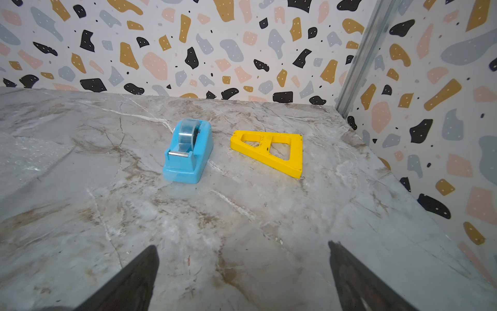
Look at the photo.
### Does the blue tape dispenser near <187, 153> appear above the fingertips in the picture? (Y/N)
Y

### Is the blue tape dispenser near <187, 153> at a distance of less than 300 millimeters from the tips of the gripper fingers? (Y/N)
Y

